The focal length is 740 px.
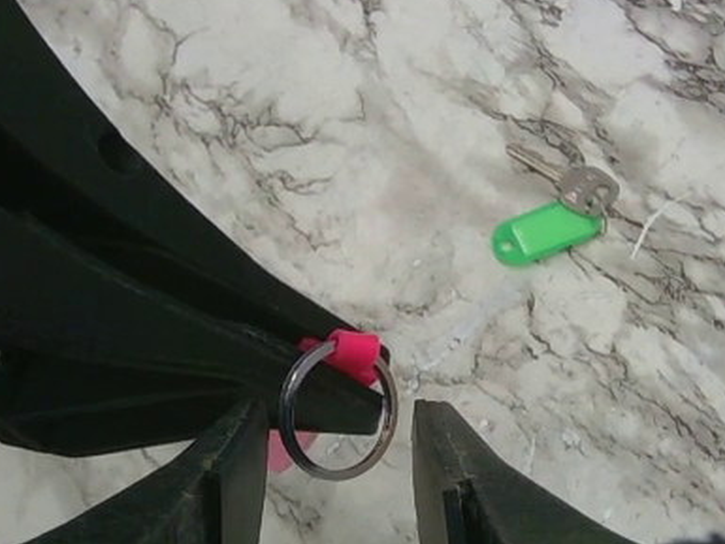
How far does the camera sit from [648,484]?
281 mm

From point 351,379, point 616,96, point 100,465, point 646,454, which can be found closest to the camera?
point 351,379

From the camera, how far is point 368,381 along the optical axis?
164 millimetres

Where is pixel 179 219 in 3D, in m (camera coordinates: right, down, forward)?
(-0.035, -0.010, 0.143)

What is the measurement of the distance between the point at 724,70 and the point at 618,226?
93mm

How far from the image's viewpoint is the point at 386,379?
0.532 ft

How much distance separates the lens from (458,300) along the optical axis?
1.048ft

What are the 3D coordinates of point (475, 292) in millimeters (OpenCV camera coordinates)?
(49, 9, 320)

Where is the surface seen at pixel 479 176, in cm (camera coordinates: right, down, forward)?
(5.3, -4.3, 34.0)

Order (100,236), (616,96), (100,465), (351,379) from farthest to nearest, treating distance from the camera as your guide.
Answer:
1. (616,96)
2. (100,465)
3. (351,379)
4. (100,236)

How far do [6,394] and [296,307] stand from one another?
0.06 metres

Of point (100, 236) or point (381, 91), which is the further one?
point (381, 91)

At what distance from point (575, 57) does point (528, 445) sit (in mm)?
185

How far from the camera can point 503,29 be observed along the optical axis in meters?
0.37

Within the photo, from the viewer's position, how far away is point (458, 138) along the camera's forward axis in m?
0.35

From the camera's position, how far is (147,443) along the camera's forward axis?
171mm

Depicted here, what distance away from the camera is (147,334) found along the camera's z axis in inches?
5.25

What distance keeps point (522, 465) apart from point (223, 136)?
20.9 centimetres

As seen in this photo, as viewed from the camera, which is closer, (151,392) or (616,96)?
(151,392)

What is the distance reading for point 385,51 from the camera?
1.220 feet

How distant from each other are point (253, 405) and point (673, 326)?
0.22 meters

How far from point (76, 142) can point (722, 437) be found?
0.26m

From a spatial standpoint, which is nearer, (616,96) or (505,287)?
(505,287)
